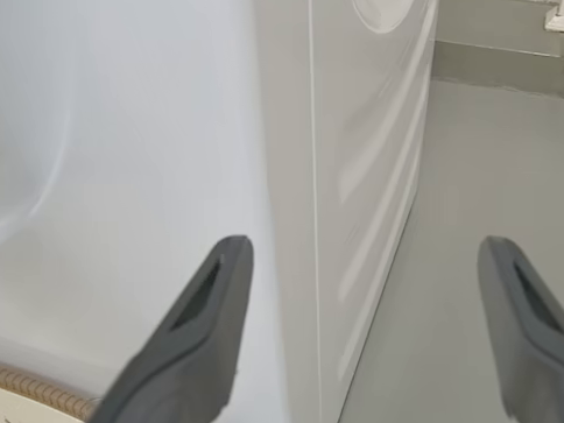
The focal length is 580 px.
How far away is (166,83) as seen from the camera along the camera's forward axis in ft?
0.706

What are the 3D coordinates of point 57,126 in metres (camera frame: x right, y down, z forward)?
(-0.102, -0.039, 0.273)

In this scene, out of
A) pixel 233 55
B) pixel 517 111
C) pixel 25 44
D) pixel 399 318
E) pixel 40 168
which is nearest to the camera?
pixel 233 55

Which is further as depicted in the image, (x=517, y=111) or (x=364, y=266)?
(x=517, y=111)

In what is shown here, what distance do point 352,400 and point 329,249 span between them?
0.845 ft

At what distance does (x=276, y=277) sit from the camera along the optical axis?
0.877 ft

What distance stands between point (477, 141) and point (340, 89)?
641mm

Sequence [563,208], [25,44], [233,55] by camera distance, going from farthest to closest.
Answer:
[563,208]
[25,44]
[233,55]

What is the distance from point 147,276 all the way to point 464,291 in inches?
17.41

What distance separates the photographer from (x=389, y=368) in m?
0.567

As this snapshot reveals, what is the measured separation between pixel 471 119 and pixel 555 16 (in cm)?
29.6

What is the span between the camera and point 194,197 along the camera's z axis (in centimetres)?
24.9

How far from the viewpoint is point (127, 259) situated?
296mm

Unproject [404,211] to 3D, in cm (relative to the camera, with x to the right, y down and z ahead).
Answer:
(14.6, 0.0, 66.8)

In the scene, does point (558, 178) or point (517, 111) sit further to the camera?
point (517, 111)

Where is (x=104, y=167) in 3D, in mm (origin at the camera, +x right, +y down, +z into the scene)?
(-76, -19, 257)

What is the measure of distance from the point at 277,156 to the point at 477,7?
1.045 meters

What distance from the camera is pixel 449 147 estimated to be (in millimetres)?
865

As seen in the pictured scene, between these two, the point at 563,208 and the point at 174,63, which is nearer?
the point at 174,63

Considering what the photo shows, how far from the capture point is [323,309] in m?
0.363

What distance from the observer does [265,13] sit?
19.5 centimetres

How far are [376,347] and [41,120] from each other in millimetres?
413

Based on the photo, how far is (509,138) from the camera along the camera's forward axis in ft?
2.888
